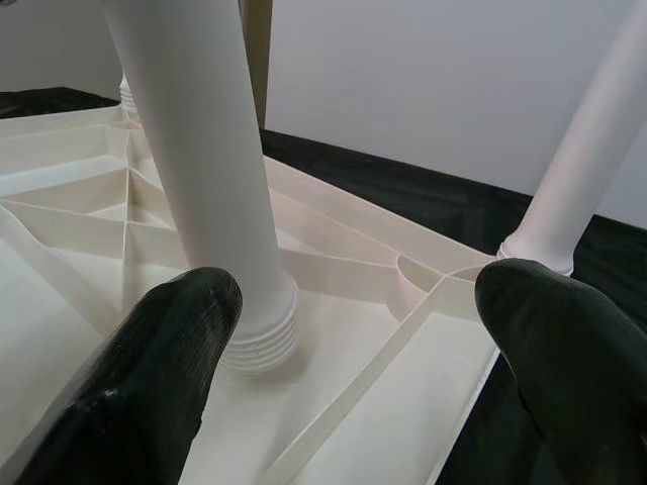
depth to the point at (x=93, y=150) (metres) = 0.430
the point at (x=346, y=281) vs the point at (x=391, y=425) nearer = point at (x=391, y=425)
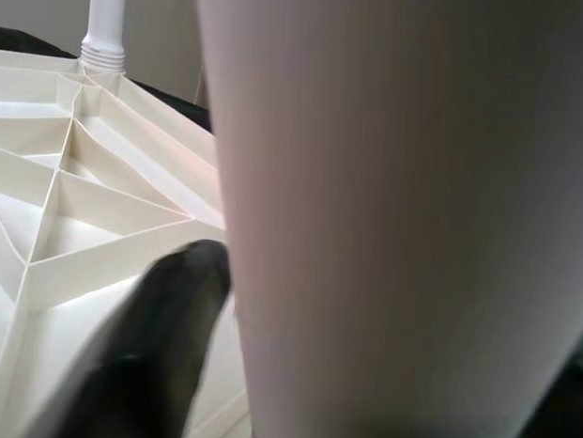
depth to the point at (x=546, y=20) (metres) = 0.038
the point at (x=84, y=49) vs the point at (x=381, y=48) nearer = point at (x=381, y=48)
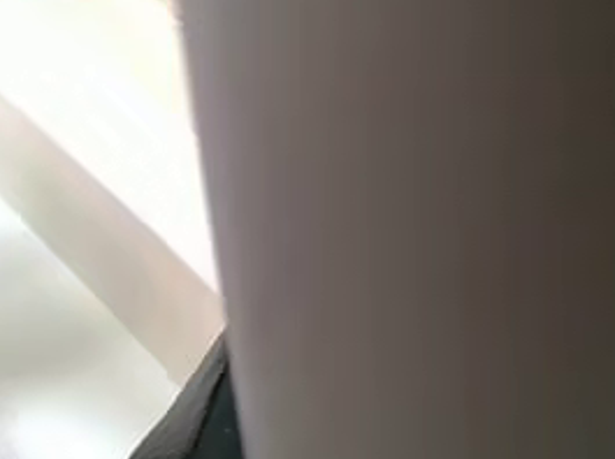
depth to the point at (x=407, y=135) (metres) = 0.055
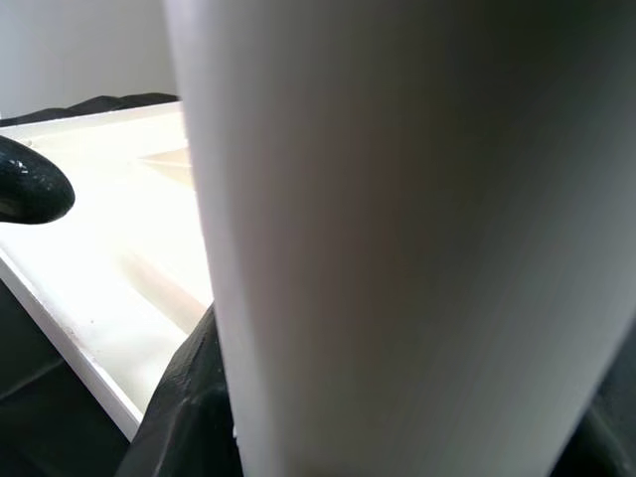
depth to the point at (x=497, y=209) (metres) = 0.044
